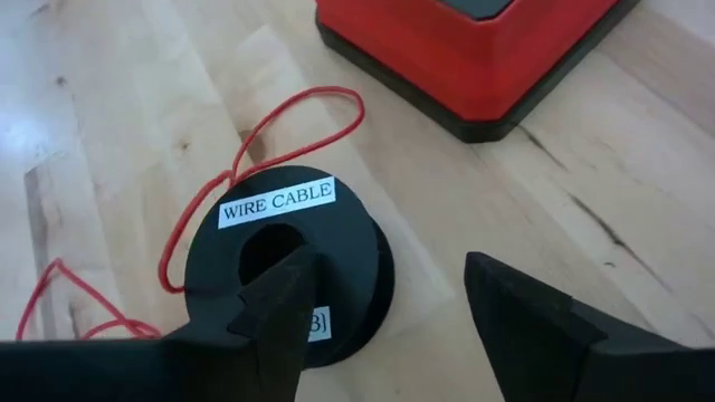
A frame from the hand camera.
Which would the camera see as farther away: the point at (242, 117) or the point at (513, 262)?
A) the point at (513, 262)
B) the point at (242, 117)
B) the point at (242, 117)
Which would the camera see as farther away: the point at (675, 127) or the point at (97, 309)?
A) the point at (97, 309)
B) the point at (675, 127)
A) the point at (97, 309)
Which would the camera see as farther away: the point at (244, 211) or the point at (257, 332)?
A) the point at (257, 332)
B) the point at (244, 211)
B) the point at (244, 211)
